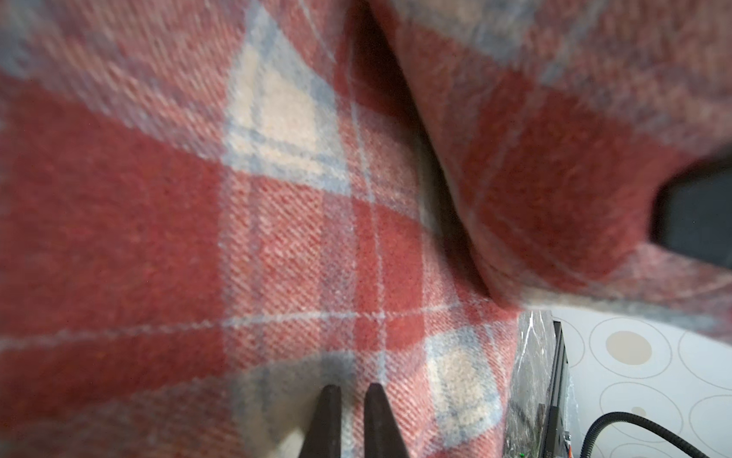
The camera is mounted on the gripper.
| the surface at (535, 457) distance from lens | 30.7 cm |
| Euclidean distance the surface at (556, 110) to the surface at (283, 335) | 8.9 cm |
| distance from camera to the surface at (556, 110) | 7.0 cm |
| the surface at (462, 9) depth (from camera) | 7.6 cm |
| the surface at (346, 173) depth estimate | 10.3 cm |
